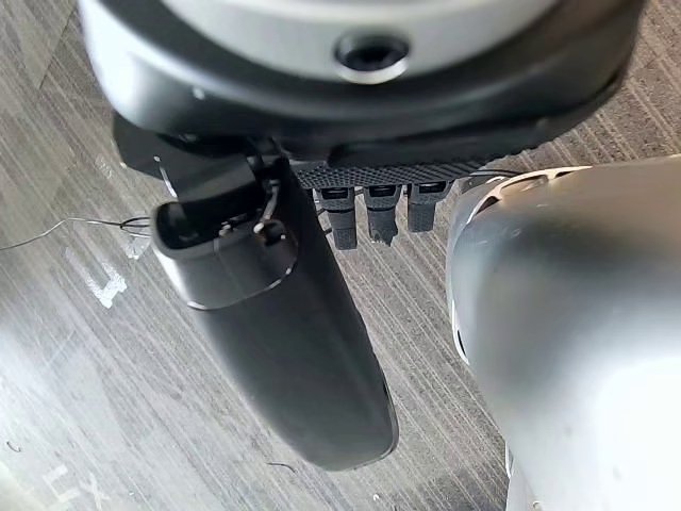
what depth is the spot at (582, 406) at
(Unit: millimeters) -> It's 72 millimeters away.
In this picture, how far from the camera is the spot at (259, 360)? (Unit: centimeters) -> That's 7.6 centimeters.
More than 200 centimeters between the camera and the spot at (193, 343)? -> no
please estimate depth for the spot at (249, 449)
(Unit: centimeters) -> It's 92.6 centimeters away.
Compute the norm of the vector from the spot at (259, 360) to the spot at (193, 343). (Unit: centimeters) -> It comes to 92.4 centimeters.
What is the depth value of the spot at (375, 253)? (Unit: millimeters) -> Looks like 651 millimeters.
